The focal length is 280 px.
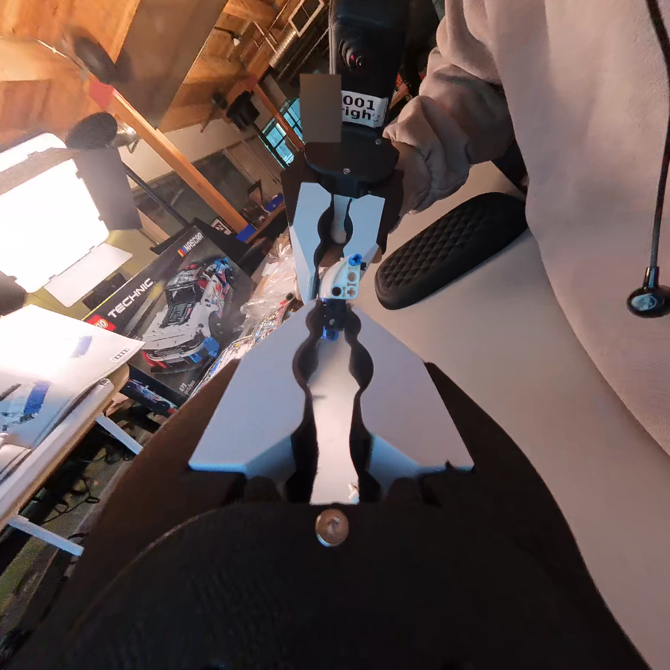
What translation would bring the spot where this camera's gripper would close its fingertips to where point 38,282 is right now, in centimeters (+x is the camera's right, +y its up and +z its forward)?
(-61.9, 9.5, 43.5)

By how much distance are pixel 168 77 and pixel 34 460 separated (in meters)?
4.823

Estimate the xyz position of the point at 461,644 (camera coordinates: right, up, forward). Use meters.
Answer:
(0.017, -0.042, 0.038)

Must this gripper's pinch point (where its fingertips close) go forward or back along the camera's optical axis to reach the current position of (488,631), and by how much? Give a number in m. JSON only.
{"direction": "back", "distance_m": 0.113}

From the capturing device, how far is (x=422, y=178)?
0.965ft

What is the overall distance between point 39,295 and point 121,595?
83.8 centimetres

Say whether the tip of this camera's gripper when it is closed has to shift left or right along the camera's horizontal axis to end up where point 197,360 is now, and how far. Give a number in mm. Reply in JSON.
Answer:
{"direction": "left", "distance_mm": 320}

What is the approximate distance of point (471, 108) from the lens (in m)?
0.285

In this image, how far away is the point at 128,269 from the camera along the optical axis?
672 millimetres

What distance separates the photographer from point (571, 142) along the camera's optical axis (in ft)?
0.502

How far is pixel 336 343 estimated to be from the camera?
384mm

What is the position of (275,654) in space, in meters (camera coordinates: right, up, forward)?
(-0.008, -0.043, 0.037)

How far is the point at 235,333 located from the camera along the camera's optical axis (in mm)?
743

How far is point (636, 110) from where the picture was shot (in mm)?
108

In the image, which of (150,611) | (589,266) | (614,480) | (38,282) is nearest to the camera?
(150,611)

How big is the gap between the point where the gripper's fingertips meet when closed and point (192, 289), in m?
0.647

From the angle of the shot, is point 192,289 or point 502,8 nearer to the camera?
point 502,8

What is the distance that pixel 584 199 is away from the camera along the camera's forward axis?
6.07 inches

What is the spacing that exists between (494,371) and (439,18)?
19.402ft

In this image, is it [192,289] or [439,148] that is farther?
[192,289]

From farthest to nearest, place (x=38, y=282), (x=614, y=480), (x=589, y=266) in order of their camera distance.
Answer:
(x=38, y=282), (x=589, y=266), (x=614, y=480)

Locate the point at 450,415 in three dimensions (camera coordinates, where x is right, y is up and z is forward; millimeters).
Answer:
(31, -22, 76)

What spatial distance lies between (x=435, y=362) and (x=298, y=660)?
233mm

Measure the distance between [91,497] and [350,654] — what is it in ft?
7.300

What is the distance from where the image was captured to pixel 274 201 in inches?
146.67

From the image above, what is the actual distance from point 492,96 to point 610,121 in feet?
0.710

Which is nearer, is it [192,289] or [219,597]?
[219,597]
